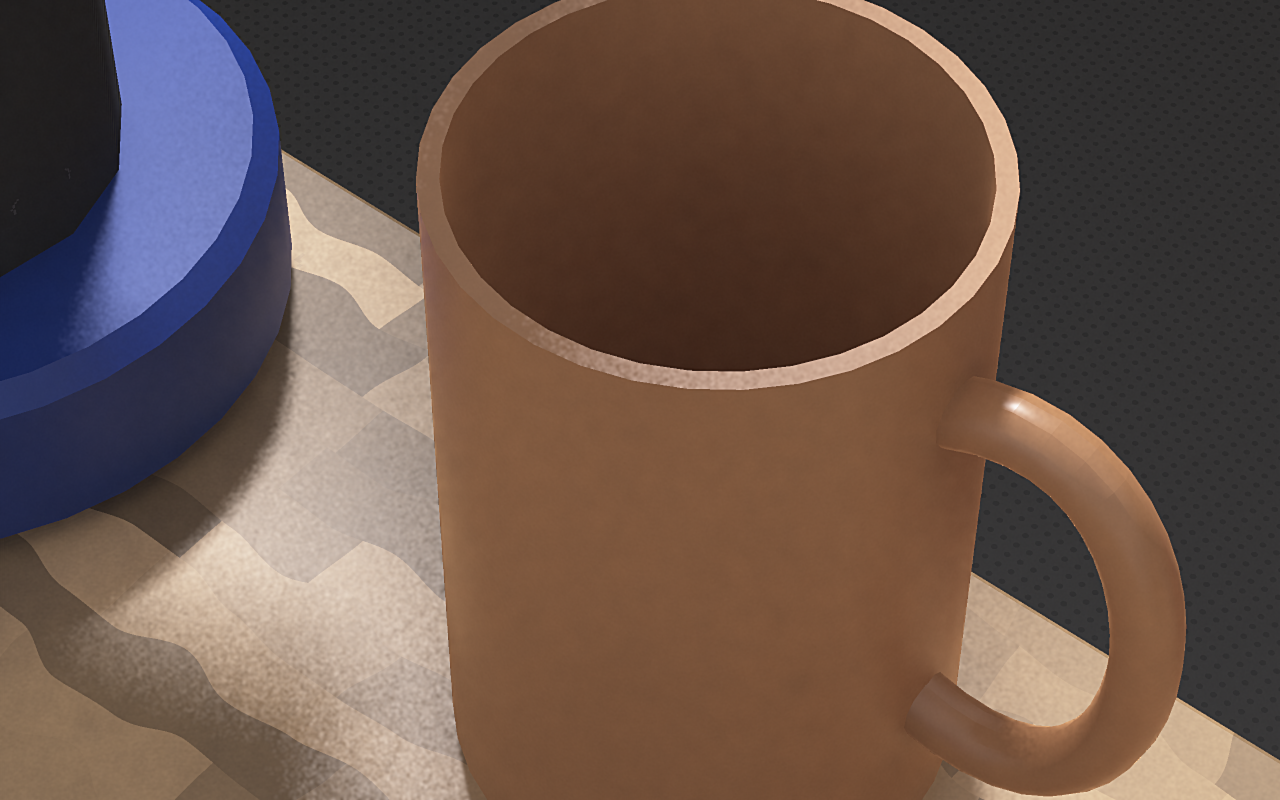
(1) Measure how far the surface at (641, 436) and the surface at (536, 302) are from each other.
Solution: 7.7cm
(2) Which of the surface at (641, 436) and the surface at (536, 302) is at the front, depth-wise?
Solution: The surface at (641, 436)
(3) What distance separates the surface at (608, 13) from the camera?
Solution: 42.8cm
(4) What's the distance to the surface at (530, 169) from the camera position?
Solution: 44.0cm
(5) What's the distance from my viewpoint to the surface at (699, 114)?
Solution: 44.6cm
(6) For the mug @ (754, 500) and the surface at (767, 364), whose distance to the camera is larger?
Solution: The surface at (767, 364)
(7) Straight-line distance, the mug @ (754, 500) to the surface at (608, 13)?
Solution: 7.6cm
(8) the depth at the surface at (259, 309)?
Solution: 52.1cm
